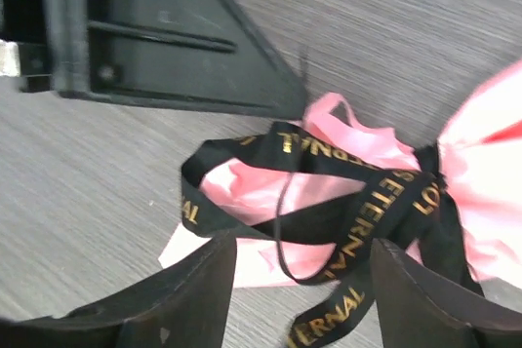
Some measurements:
Looking down the gripper's axis, the fingertips are behind the black ribbon located at (403, 206) by 3 centimeters.
With respect to the gripper tips, the lateral displacement of the black ribbon located at (403, 206) is 5 centimeters right.
